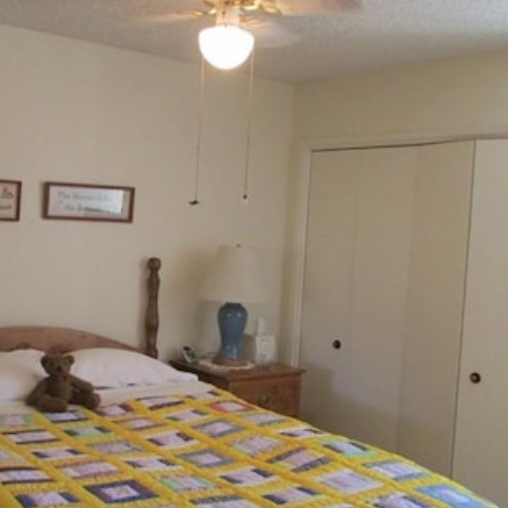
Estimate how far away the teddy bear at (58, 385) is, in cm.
299.4
